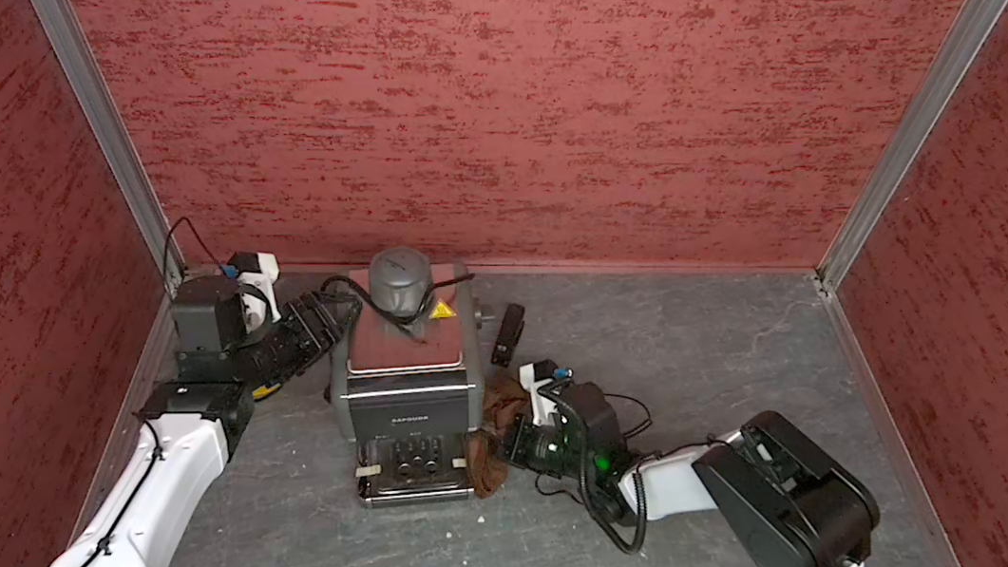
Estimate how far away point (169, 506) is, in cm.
51.1
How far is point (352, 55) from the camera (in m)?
0.946
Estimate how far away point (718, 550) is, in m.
0.912
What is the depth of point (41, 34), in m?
0.900
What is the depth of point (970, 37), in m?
0.919
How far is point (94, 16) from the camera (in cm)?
91.7
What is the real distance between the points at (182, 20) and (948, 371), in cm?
116.8
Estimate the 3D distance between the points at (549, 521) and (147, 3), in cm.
87.1
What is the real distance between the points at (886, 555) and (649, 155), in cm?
65.5
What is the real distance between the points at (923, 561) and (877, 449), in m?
0.170
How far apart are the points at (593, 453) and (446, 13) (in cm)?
59.1
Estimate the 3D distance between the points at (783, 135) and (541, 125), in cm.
37.4
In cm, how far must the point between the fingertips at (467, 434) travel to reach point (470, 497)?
8.5
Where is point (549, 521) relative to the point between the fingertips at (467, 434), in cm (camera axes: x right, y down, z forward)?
11.1, 11.6, -2.2
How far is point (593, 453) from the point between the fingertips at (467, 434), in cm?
22.0
